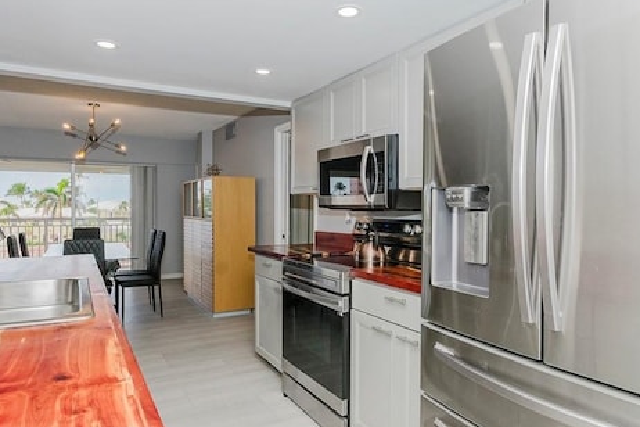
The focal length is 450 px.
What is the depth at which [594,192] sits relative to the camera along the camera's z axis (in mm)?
1146

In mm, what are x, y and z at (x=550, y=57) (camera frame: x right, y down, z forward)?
(622, -419, 1230)

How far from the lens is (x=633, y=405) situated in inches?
42.1

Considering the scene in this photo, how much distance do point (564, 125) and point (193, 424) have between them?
2582mm

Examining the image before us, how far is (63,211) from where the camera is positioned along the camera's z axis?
7725 mm

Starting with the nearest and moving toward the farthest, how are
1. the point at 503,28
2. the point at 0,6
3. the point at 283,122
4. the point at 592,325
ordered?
the point at 592,325 → the point at 503,28 → the point at 0,6 → the point at 283,122

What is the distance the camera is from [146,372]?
11.8ft

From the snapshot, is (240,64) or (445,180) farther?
(240,64)

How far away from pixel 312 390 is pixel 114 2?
238 cm

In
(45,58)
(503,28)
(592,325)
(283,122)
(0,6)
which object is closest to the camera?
(592,325)

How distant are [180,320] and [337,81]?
3.36m

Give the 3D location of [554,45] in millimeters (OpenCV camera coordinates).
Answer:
(630, -450, 1224)

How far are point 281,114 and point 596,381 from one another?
4.39m

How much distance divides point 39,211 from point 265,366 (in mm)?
5903

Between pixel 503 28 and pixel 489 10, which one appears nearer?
pixel 503 28

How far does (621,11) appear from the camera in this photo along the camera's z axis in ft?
3.63

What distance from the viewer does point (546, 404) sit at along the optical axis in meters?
1.25

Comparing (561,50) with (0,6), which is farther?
(0,6)

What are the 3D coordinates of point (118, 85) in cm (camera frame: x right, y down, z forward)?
(-152, -96, 344)

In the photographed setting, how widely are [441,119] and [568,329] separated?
2.76ft

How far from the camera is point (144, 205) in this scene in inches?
331

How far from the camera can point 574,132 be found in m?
1.18

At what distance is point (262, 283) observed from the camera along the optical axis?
12.0 feet
